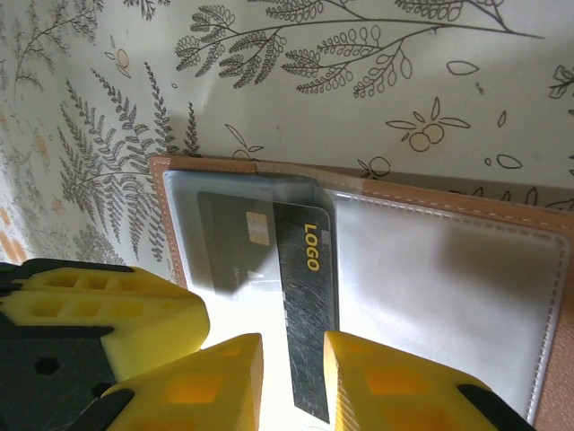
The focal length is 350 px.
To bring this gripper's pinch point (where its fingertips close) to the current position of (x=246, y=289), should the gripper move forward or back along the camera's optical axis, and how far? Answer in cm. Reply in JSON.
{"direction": "forward", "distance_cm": 4.2}

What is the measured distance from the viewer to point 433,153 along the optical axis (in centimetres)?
8.8

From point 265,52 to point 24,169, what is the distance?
9.91 inches

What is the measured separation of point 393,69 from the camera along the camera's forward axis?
3.40 inches

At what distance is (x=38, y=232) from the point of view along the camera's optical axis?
299 mm

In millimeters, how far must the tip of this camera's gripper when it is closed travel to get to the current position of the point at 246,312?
51

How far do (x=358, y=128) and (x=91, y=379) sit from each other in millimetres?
107

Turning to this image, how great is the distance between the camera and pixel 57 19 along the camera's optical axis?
0.17 meters

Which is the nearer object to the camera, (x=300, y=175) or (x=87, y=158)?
(x=300, y=175)

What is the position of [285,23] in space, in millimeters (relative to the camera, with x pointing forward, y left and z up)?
(99, 1, 54)

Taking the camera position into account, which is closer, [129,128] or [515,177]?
[515,177]

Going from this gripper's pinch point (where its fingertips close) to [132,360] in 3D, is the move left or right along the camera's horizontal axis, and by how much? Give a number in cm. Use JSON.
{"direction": "left", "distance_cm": 5.0}

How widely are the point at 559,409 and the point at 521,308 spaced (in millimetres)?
24

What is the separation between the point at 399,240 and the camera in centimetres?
8.7

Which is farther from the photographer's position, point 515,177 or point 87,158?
point 87,158

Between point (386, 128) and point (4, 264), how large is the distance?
143mm

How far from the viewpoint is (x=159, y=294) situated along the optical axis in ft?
0.43

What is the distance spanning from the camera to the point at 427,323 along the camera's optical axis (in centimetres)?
9.0

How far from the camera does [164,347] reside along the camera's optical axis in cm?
11.7

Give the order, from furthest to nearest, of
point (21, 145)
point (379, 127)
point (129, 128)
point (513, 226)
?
1. point (21, 145)
2. point (129, 128)
3. point (379, 127)
4. point (513, 226)

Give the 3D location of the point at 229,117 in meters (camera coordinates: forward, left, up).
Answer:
(0.124, 0.021, 0.035)

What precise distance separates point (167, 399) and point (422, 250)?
0.06m

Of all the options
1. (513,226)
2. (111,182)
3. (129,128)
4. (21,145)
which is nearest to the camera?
(513,226)

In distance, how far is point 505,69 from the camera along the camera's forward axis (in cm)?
7.3

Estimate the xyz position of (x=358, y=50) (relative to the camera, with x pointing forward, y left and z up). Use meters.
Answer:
(0.090, -0.018, 0.042)

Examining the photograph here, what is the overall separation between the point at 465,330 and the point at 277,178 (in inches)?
2.63

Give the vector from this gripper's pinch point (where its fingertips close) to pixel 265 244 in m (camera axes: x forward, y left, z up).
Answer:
(0.025, 0.009, 0.026)
